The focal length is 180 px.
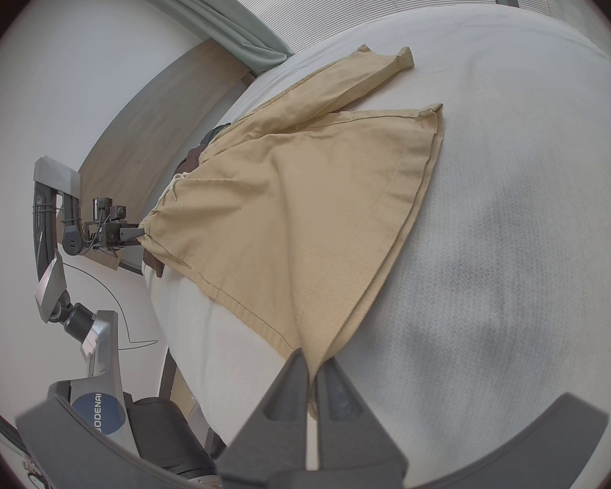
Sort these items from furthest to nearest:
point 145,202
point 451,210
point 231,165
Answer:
1. point 145,202
2. point 231,165
3. point 451,210

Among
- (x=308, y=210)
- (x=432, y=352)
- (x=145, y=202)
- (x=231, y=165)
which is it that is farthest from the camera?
(x=145, y=202)

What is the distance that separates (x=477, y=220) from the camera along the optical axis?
80mm

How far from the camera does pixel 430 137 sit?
0.111 metres

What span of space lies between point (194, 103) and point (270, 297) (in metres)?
1.255

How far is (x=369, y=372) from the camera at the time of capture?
8.5 centimetres

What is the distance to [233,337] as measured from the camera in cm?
15.7

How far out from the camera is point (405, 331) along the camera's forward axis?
84mm

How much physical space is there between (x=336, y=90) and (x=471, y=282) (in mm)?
251

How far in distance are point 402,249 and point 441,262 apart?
2.3 cm

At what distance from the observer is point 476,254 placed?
75mm

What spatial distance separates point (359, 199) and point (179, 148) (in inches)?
43.61

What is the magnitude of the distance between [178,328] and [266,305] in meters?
0.207

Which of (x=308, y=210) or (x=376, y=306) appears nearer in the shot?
(x=376, y=306)

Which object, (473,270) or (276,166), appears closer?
(473,270)

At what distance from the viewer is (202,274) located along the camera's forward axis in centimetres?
21.6

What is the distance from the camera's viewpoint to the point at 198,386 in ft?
0.527

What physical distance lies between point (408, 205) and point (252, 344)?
15.7 centimetres

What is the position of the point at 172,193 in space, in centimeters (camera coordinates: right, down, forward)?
(-23.6, -9.1, 28.2)

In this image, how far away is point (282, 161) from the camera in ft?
0.639

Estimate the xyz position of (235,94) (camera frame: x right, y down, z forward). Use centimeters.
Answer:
(-47.0, -99.7, 99.6)

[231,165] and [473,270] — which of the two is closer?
[473,270]

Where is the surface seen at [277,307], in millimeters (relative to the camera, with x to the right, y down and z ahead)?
(-22, 48, 137)
